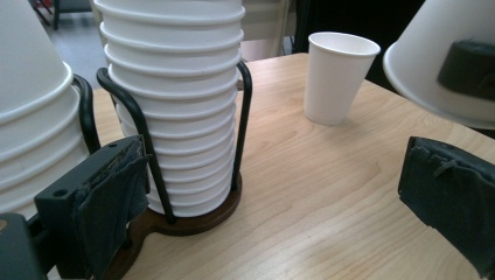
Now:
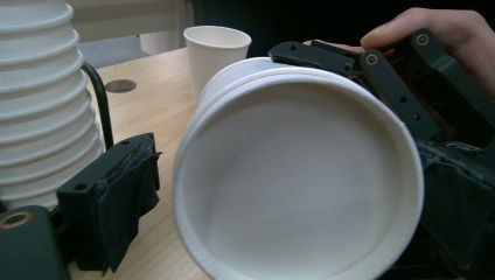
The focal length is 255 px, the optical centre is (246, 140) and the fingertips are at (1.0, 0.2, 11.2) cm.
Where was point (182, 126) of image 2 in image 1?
[291, 129]
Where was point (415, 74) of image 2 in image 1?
out of view
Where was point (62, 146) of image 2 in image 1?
[212, 129]
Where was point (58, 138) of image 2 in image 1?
[212, 121]
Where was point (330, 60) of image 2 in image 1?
out of view
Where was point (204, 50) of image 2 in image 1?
[329, 56]
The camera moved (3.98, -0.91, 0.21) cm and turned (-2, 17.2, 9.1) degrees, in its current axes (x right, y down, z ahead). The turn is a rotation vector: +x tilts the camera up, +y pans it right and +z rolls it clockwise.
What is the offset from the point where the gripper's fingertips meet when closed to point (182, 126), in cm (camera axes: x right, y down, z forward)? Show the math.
Match in image 1: (291, 129)
Lens distortion: small
With the camera's turn undone = (291, 129) rotated by (2, -17.2, -9.1) degrees = (211, 119)
Disparity in x = 211 - 182 = 29 px
Pixels from centre = 211 - 246 = -35 px
Depth = (focal length × move right - pixels from centre × move ahead) / disparity = (255 × 3.98 - (-35) × 0.21) / 29 = (1014.9 - (-7.35)) / 29 = 1022.25 / 29 = 35.2 cm
Right of the camera = (x - centre x) × depth / focal length = (182 - 246) × 35.2 / 255 = -8.8 cm
Down from the camera = (y - centre y) × depth / focal length = (126 - 140) × 35.2 / 255 = -1.9 cm
From the fingertips = (right, down, depth) - fingertips = (-8.8, -1.9, 35.2) - (1.0, 0.2, 11.2) = (-9.8, -2.1, 24.0) cm
Between the fingers? no
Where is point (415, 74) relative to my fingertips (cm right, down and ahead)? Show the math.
Match in image 1: out of view, so can't triangulate
Estimated depth ≈ 11.7 cm
Right of the camera = (x - centre x) × depth / focal length = (415 - 246) × 11.7 / 255 = 7.8 cm
Down from the camera = (y - centre y) × depth / focal length = (74 - 140) × 11.7 / 255 = -3.0 cm
From the fingertips = (right, down, depth) - fingertips = (7.8, -3.0, 11.7) - (1.0, 0.2, 11.2) = (6.8, -3.2, 0.5) cm
Between the fingers? no
